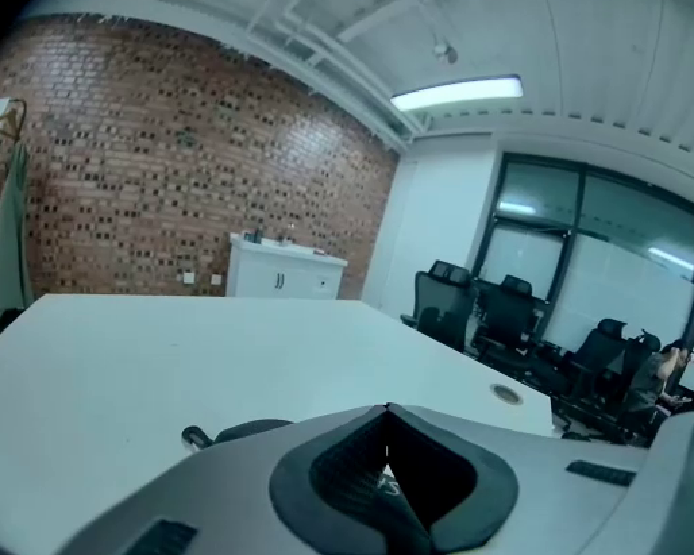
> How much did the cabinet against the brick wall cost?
I can't tell from the photo how much the cabinet cost.
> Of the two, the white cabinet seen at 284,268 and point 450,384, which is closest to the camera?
point 450,384
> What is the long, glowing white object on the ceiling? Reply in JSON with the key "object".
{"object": "ceiling light"}
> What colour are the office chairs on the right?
The office chairs are black.
